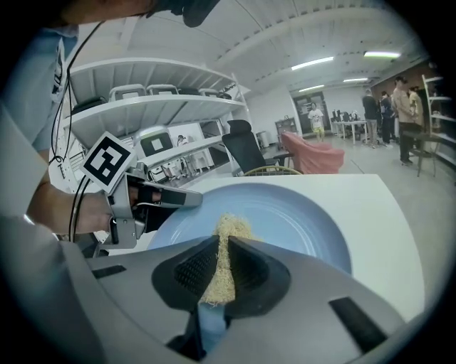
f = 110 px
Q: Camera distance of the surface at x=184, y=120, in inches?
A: 50.2 inches
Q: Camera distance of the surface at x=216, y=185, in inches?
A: 20.8 inches
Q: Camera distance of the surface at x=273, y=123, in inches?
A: 169.9 inches
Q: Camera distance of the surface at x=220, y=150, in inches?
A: 172.1 inches
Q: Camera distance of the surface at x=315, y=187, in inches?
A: 9.3 inches
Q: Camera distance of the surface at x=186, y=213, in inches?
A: 7.8 inches
